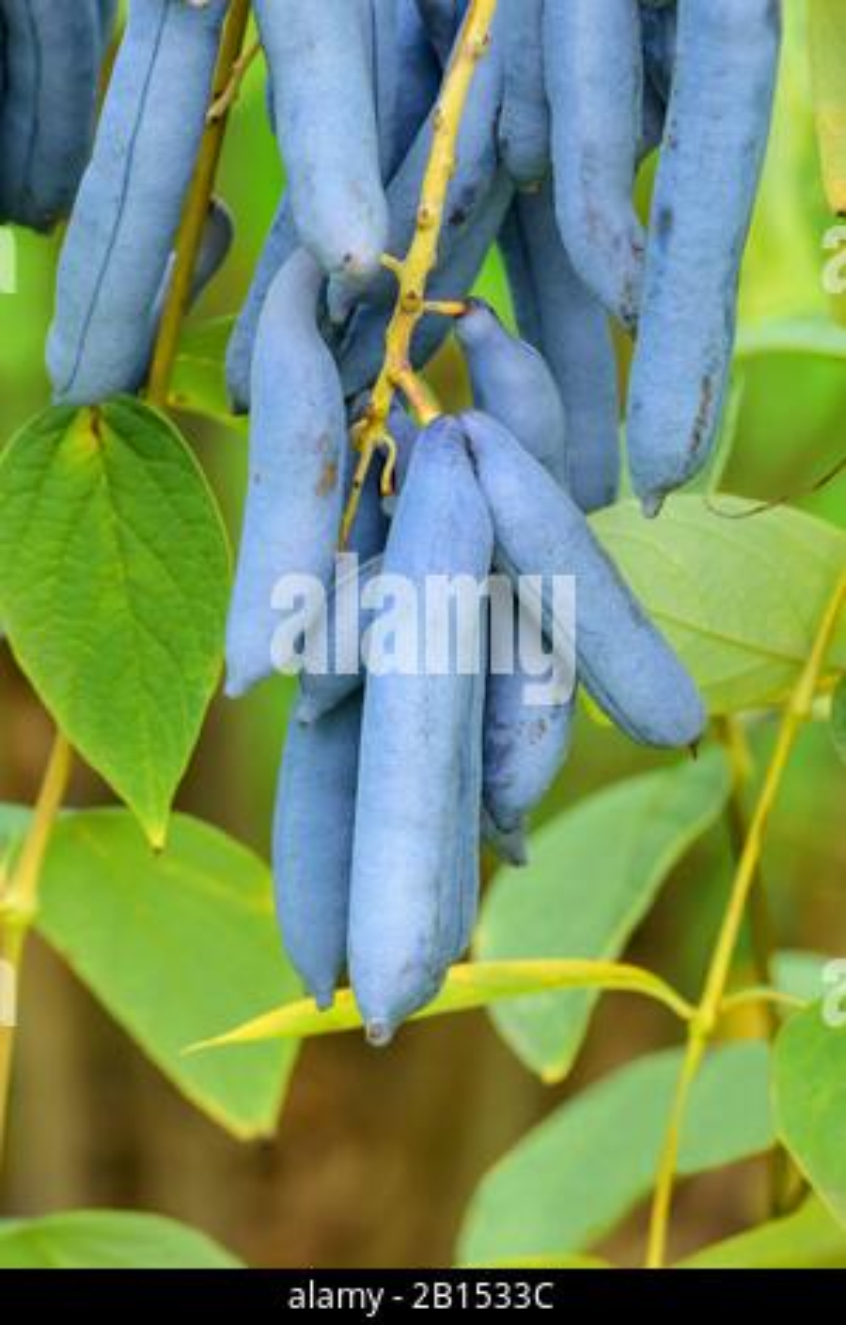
Question: closer to camera: the point at (x=830, y=12) or the point at (x=131, y=909)?
[1] the point at (x=131, y=909)
[2] the point at (x=830, y=12)
Answer: 2

Question: The blue pod at (x=418, y=754) is how far from the camera?
[1] 253.7 cm
[2] 157.9 cm
[3] 98.3 cm
[4] 61.2 cm
Answer: 4

Question: Range to the blue bean fruit at (x=289, y=469)?
[1] 62.7 cm
[2] 106.7 cm
Answer: 1

Question: depth from camera for the point at (x=579, y=404)
[1] 295.8 cm
[2] 143.7 cm
[3] 69.8 cm
[4] 609.2 cm
Answer: 3

